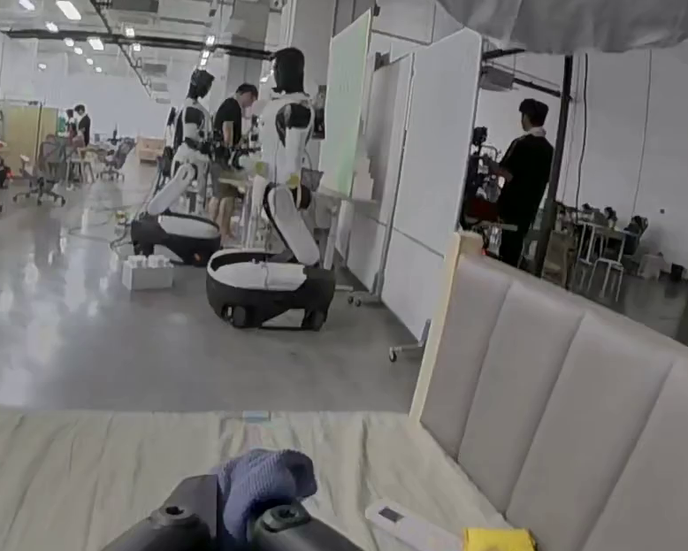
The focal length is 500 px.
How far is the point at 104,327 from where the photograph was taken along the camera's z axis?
2.401m

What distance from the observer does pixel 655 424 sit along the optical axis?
0.502 metres

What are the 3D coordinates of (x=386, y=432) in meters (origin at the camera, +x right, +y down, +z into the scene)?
(0.088, 0.296, 0.929)

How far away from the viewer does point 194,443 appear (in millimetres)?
783

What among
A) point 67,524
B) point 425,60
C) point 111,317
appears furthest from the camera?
point 425,60

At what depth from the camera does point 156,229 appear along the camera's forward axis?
11.781 feet

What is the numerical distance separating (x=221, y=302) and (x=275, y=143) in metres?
0.920

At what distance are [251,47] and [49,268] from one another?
495.8 centimetres

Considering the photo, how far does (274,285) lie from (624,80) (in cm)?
745.4

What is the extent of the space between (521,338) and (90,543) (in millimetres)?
662

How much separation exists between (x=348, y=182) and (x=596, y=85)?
5827 mm

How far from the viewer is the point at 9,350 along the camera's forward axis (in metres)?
1.915

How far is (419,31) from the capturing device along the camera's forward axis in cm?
642.9

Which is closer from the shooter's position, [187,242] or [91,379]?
[91,379]

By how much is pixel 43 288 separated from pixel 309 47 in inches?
166.61

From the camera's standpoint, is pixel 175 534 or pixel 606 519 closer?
pixel 175 534

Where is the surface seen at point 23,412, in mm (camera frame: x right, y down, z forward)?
(-547, 247, 728)

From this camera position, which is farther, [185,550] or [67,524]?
[67,524]

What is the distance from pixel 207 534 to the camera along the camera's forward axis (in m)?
0.084

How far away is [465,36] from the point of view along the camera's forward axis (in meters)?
2.446

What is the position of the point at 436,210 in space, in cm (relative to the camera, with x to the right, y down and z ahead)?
(52.0, -35.8, 277.0)

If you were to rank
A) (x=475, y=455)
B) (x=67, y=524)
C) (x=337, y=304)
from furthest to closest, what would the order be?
(x=337, y=304), (x=475, y=455), (x=67, y=524)

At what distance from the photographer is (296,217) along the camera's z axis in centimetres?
277.7
